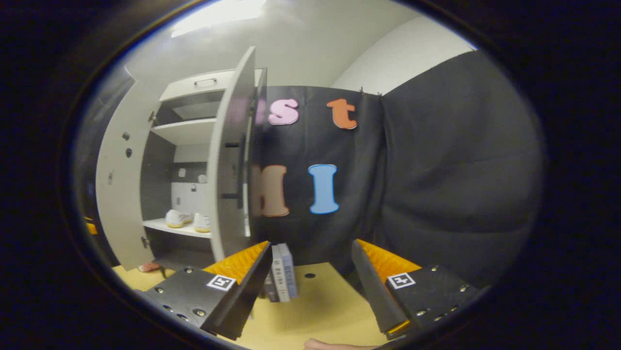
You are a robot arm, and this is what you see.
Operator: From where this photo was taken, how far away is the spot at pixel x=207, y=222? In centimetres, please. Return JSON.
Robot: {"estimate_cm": 43.4}
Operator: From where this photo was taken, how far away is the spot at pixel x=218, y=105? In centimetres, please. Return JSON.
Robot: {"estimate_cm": 58.3}
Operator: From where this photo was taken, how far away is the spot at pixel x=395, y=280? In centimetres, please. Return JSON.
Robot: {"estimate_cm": 6.3}
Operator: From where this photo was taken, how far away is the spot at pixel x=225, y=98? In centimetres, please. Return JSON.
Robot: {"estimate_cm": 21.5}
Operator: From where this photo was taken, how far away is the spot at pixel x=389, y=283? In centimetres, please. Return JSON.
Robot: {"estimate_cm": 6.2}
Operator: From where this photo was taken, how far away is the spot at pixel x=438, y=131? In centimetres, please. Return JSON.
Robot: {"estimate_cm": 56.5}
